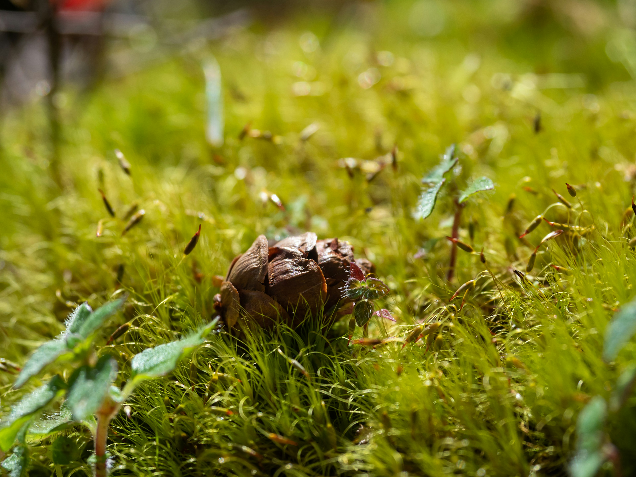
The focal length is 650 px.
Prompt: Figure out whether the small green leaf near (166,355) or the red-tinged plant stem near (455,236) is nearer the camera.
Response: The closer one is the small green leaf.

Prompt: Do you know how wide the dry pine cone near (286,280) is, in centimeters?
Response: Probably around 1.4 centimeters.

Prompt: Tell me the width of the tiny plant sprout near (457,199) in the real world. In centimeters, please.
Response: I'd estimate 1.2 centimeters.

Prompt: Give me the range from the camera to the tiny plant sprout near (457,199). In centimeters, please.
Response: About 10.5 centimeters.

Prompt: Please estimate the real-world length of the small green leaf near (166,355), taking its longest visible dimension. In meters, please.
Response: Approximately 0.015 meters.

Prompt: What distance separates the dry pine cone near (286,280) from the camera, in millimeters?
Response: 93 millimeters, roughly.

